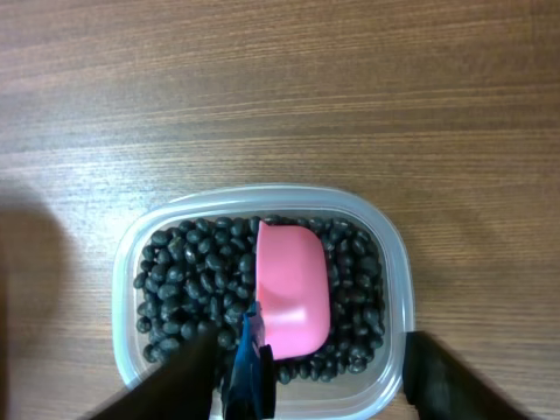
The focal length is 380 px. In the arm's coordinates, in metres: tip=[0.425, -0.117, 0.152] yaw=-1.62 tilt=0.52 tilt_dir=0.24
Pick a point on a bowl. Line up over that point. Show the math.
Bowl: pixel (347, 398)
Spot straight below the gripper: (350, 286)
Error right in the picture: about 0.001 m
Error up in the picture: about -0.052 m
Picture right, in the arm's axes = (cos(yaw), sin(yaw)) = (cos(-1.62), sin(-1.62)) = (-0.049, -0.999)
Picture up, in the arm's axes = (-sin(yaw), cos(yaw)) = (0.999, -0.049)
Move = error right * picture right + error up * picture up = 0.001 * (-0.049, -0.999) + (-0.052) * (0.999, -0.049) = (-0.052, 0.002) m
Goal = tip + move = (0.425, -0.117) + (-0.052, 0.002) = (0.373, -0.115) m
Distance to move = sqrt((-0.052)^2 + 0.002^2) = 0.052 m
Lined up before the move (within 0.02 m)? 0.052 >= 0.02, so no
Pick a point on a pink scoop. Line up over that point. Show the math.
Pink scoop: pixel (292, 270)
Spot straight below the gripper: (350, 286)
Error right in the picture: about -0.027 m
Error up in the picture: about 0.012 m
Picture right, in the arm's axes = (cos(yaw), sin(yaw)) = (cos(-1.62), sin(-1.62)) = (-0.049, -0.999)
Picture up, in the arm's axes = (-sin(yaw), cos(yaw)) = (0.999, -0.049)
Move = error right * picture right + error up * picture up = -0.027 * (-0.049, -0.999) + 0.012 * (0.999, -0.049) = (0.013, 0.026) m
Goal = tip + move = (0.425, -0.117) + (0.013, 0.026) = (0.438, -0.091) m
Distance to move = sqrt(0.013^2 + 0.026^2) = 0.029 m
Lined up before the move (within 0.02 m)? 0.029 >= 0.02, so no
